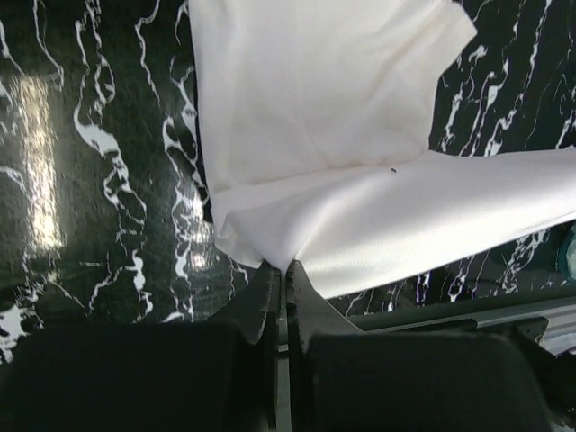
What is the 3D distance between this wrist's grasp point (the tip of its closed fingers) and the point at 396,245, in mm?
55

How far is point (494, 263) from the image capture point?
46.6cm

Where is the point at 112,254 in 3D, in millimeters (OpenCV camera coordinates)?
(-134, 27, 266)

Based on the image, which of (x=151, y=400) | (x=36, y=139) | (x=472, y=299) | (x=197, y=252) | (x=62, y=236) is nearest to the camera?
(x=151, y=400)

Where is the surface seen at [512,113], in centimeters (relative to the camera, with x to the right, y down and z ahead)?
(24.4, -11.5, 37.9)

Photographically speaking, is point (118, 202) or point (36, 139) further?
point (118, 202)

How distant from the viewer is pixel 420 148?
332 millimetres

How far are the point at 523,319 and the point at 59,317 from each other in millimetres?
619

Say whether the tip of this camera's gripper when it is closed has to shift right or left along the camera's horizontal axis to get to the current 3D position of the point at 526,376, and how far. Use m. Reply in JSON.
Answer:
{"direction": "right", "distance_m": 0.023}

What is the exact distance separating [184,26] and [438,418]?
261mm

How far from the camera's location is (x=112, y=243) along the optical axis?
0.861ft

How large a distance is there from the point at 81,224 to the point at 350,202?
19.9cm

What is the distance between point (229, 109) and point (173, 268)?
13.6cm

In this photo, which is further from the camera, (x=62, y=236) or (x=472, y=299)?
(x=472, y=299)

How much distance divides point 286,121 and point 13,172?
187mm

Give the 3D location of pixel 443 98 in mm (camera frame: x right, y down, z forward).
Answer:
(148, -116, 335)

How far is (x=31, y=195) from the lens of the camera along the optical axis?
23.1cm

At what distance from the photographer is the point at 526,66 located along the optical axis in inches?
14.28

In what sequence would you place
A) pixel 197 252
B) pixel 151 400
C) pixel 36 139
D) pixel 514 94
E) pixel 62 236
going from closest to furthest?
1. pixel 151 400
2. pixel 36 139
3. pixel 62 236
4. pixel 197 252
5. pixel 514 94

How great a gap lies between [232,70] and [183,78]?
0.04m

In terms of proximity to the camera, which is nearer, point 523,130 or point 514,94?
point 514,94

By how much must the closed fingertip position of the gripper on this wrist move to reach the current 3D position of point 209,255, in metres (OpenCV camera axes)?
(-0.066, 0.011, 0.148)

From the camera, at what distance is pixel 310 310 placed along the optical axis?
86 mm

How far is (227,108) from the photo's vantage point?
0.821 feet

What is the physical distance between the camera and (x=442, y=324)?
46.6 centimetres

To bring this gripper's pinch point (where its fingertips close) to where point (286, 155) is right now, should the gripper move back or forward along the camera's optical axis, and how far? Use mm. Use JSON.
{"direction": "forward", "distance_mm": 133}

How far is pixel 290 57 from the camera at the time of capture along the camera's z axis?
254 millimetres
